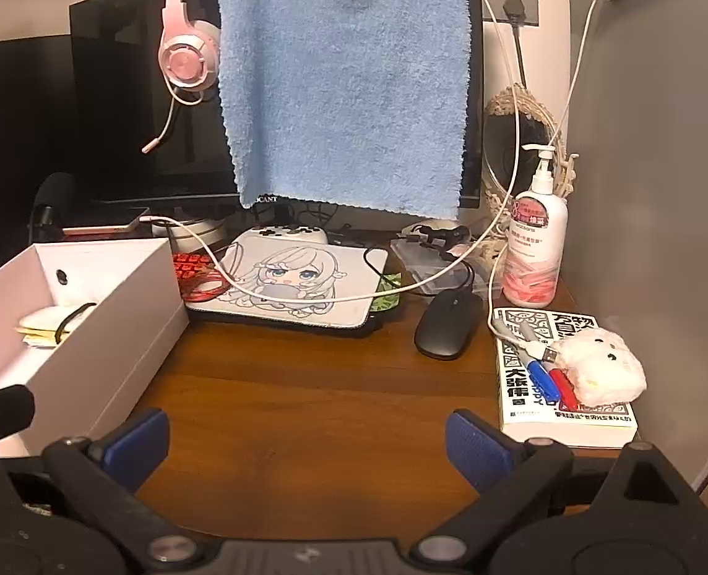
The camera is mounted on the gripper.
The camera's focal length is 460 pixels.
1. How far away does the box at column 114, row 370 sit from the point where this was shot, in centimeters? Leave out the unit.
36.1
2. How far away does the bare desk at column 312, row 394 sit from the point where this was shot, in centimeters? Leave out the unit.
41.9
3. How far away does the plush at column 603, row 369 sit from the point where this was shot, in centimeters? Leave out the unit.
34.3
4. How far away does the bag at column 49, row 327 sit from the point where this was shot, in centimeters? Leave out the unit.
45.3
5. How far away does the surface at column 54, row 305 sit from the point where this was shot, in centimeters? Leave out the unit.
52.8
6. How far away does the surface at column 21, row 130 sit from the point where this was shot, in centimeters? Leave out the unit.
50.8
